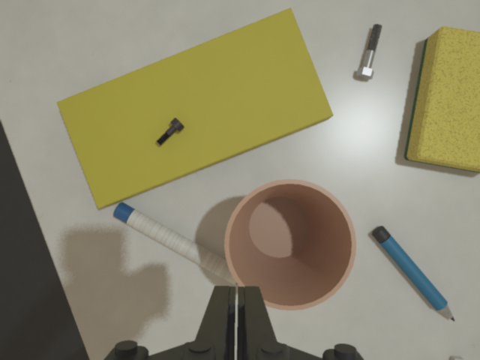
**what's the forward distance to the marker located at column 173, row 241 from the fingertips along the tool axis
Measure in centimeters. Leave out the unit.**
21

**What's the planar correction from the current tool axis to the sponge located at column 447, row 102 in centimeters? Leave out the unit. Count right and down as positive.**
+17, -11

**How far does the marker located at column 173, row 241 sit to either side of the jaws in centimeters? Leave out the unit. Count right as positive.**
-6

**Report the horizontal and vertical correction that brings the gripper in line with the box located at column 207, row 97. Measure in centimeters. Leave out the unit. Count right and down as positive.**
-3, -11

